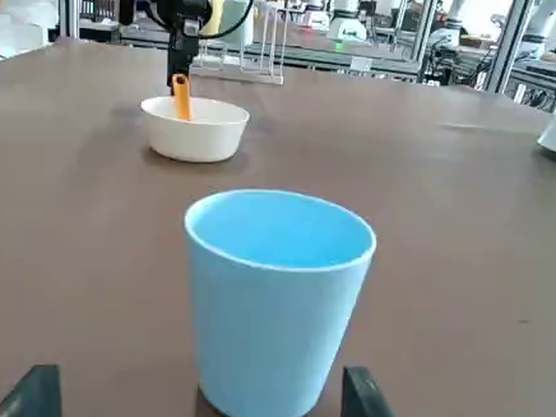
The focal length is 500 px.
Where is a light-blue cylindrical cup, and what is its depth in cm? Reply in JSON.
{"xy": [281, 318], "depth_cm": 17.8}
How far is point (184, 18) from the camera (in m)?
0.60
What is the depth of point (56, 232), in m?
0.35
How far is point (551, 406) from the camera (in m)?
0.25
